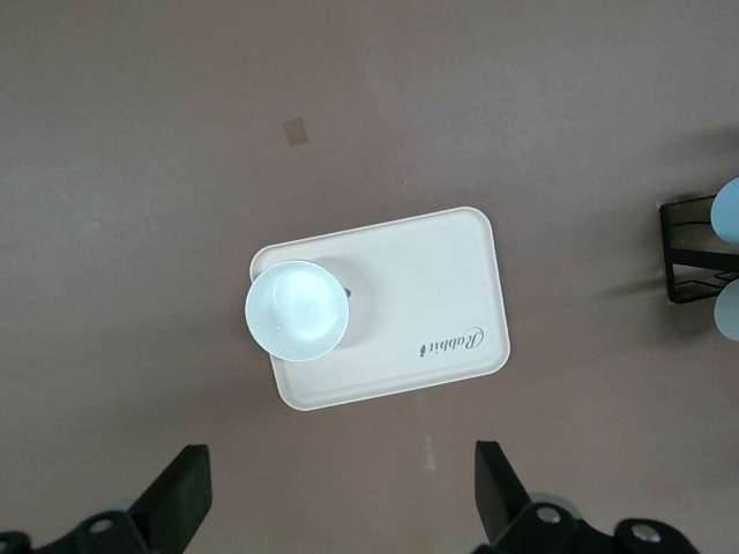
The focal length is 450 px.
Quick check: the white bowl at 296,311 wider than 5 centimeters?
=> Yes
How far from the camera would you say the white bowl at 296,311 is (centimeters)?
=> 55.7
